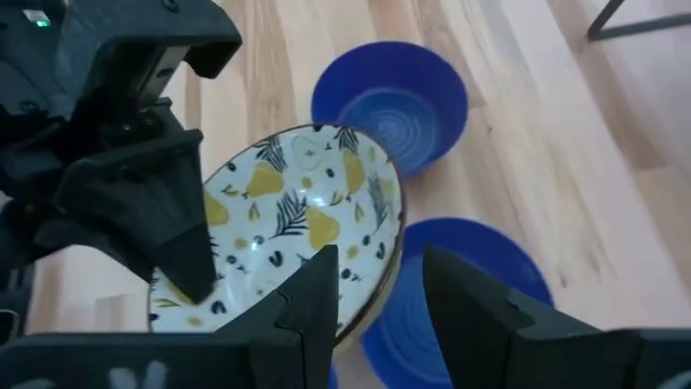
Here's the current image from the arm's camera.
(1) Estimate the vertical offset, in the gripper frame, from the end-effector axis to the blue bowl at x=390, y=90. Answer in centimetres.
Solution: Up 3.5cm
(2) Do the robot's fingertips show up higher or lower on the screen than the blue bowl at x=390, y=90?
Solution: Lower
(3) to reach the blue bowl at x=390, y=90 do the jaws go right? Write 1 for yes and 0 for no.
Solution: 1
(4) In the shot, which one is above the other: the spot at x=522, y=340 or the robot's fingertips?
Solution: The robot's fingertips
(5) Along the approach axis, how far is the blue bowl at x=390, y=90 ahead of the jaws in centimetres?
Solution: Approx. 24.0cm
